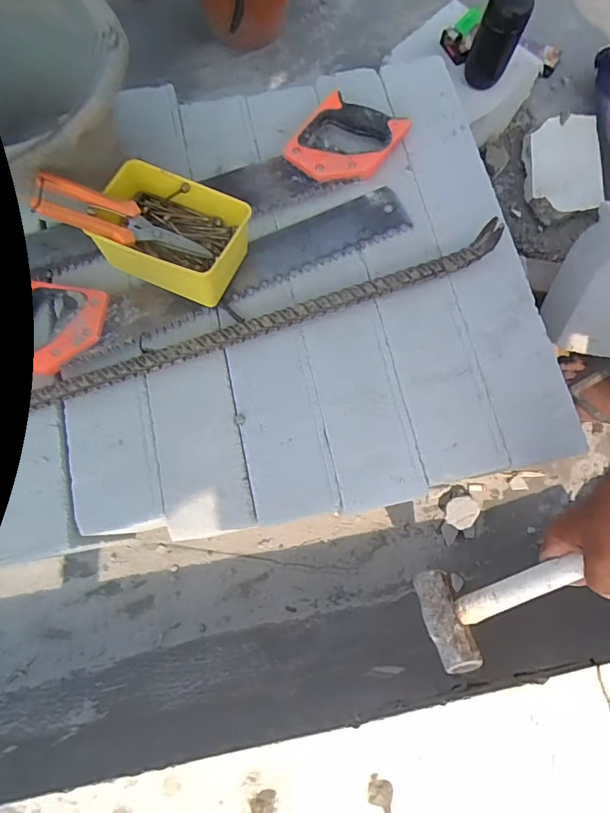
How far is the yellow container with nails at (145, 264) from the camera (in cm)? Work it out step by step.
Endpoints: (103, 192), (247, 252)
Actual size ≈ 18.8 cm
Size in the image = √((247 - 103)² + (252 - 192)²) = 156 px
Focal length ≈ 450 px
Distance = focal length · actual size / size in the image = 450 · 18.8 / 156 = 54.2 cm
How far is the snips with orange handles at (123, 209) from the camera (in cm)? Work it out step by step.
Endpoints: (33, 193), (211, 253)
Actual size ≈ 21.1 cm
Size in the image = √((211 - 33)² + (253 - 193)²) = 188 px
Distance = focal length · actual size / size in the image = 450 · 21.1 / 188 = 50.5 cm
